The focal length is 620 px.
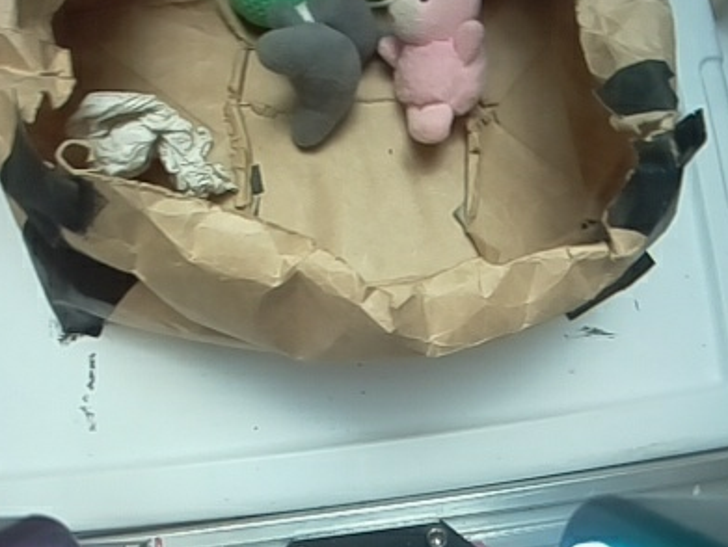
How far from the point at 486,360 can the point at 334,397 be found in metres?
0.07

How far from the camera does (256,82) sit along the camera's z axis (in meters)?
0.31

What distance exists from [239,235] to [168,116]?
0.346 feet

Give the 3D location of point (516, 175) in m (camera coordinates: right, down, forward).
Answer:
(0.074, -0.047, 0.308)

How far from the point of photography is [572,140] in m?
0.31

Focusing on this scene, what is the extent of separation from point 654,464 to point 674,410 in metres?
0.03

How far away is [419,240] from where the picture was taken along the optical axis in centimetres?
30.1

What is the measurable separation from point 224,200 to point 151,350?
80 millimetres

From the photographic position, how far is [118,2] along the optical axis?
1.009 feet

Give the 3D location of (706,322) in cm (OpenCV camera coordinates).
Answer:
(16.6, 2.3, 30.4)

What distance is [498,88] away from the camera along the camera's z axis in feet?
1.03

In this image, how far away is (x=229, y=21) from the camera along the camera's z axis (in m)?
0.31

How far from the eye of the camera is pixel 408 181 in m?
0.31

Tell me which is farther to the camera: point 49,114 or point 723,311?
point 723,311

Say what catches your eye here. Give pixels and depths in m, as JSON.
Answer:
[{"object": "grey plush bunny", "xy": [321, 51], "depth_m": 0.273}, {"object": "pink bunny", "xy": [438, 40], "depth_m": 0.281}]

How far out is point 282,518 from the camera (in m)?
0.27
